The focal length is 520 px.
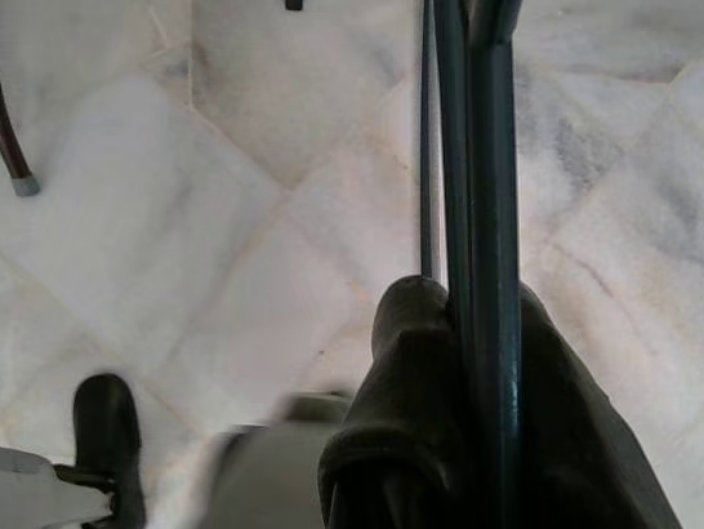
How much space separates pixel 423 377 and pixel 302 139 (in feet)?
1.99

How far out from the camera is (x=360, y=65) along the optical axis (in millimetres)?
651

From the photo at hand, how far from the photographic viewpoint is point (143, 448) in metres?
0.62

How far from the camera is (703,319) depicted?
624 millimetres

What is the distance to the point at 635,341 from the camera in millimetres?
622

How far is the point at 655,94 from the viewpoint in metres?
0.65

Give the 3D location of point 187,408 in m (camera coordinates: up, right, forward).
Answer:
(-0.168, -0.192, 0.619)

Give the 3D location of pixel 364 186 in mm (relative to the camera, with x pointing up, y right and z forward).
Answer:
(96, 16, 637)

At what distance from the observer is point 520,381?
0.06m

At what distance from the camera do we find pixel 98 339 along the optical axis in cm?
62.6

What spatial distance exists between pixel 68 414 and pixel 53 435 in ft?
0.09

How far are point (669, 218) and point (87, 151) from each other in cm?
72.8

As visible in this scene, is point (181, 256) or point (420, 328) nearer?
point (420, 328)

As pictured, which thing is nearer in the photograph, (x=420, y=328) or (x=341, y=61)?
(x=420, y=328)

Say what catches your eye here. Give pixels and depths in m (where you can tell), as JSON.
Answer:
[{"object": "dark green hanger", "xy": [491, 181]}, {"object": "pale marble floor", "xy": [192, 244], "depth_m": 0.634}]

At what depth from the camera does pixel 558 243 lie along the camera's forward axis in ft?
2.08

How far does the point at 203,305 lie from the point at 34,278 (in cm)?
20.3
